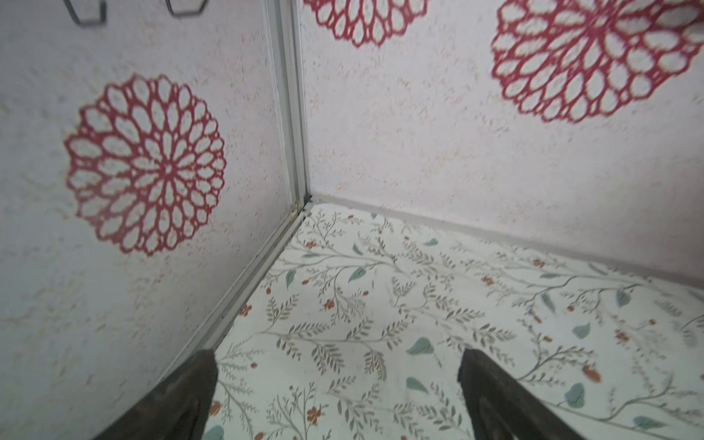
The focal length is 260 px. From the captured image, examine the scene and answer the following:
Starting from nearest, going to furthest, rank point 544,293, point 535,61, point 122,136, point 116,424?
point 116,424 < point 122,136 < point 535,61 < point 544,293

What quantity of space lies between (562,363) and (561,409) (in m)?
0.050

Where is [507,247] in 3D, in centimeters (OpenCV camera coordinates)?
(24.2, 4.0, 43.1)

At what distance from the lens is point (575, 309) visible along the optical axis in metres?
0.352

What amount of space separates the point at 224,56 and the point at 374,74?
0.686 ft

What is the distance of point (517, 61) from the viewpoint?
1.126 ft

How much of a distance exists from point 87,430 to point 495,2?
23.93 inches

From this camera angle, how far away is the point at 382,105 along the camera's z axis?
421 millimetres

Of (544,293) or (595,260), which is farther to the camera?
(595,260)

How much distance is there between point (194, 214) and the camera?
31.7 cm

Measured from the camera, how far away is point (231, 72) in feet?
1.064

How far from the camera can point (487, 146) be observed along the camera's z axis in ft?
1.341

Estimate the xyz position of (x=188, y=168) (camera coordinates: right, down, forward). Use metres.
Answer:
(-0.188, -0.056, 0.293)

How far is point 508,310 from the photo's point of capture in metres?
0.347

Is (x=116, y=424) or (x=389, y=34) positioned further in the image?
(x=389, y=34)

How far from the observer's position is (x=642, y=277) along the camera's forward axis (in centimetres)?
39.4

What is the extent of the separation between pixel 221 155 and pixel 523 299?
0.434 meters

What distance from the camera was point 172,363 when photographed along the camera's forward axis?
323 millimetres

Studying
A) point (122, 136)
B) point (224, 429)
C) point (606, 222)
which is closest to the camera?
point (122, 136)

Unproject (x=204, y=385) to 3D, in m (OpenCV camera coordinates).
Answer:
(-0.047, 0.049, 0.082)

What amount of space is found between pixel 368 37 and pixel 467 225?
33.1cm

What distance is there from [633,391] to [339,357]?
29.6cm

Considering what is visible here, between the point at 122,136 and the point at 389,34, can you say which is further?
the point at 389,34
